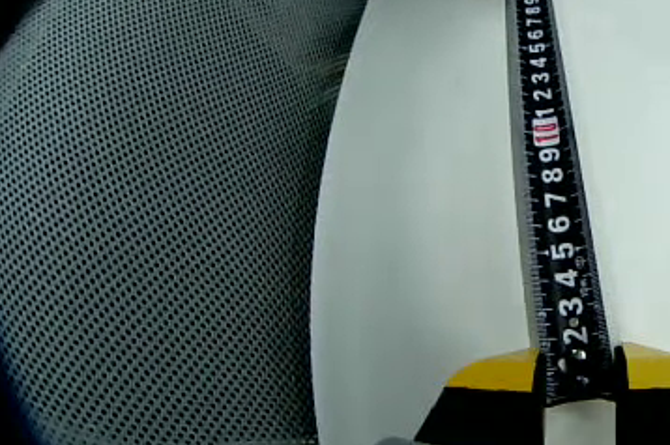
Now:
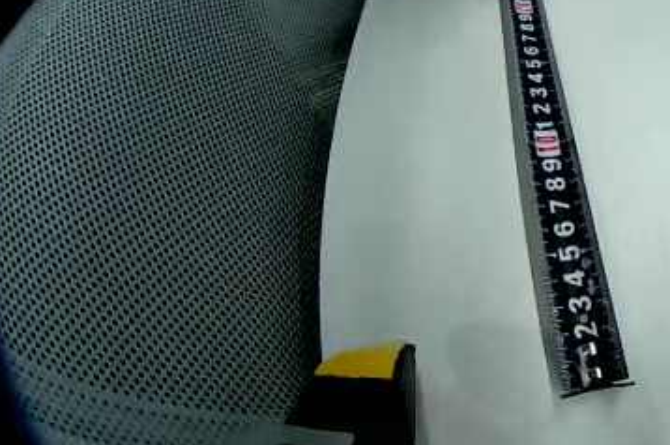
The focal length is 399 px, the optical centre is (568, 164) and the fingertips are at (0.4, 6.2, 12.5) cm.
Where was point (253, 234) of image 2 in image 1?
[246, 245]
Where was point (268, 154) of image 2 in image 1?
[263, 159]
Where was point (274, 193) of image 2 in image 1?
[269, 200]
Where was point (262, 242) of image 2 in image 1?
[255, 254]
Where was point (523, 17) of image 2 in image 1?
[528, 1]
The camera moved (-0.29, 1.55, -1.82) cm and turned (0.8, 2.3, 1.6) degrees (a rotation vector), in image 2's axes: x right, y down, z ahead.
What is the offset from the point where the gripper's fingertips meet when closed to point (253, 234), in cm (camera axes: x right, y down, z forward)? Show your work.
Same point in image 1: (246, 245)
Lens distortion: too large to triangulate
Depth ≈ 15.2 cm
Right of the camera ≈ -15.9 cm
Down from the camera ≈ 3.5 cm
From the fingertips = (right, down, depth) - fingertips = (-15.9, 3.5, 15.2) - (0.4, 6.2, 12.5) = (-16.3, -2.7, 2.7) cm
Is that point where the fingertips would close? no
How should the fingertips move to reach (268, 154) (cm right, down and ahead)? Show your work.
Same point in image 1: (263, 159)
Lens distortion: too large to triangulate
Depth ≈ 17.4 cm
Right of the camera ≈ -16.5 cm
Down from the camera ≈ -0.6 cm
From the fingertips = (right, down, depth) - fingertips = (-16.5, -0.6, 17.4) - (0.4, 6.2, 12.5) = (-16.9, -6.8, 4.9) cm
Is that point where the fingertips would close? no
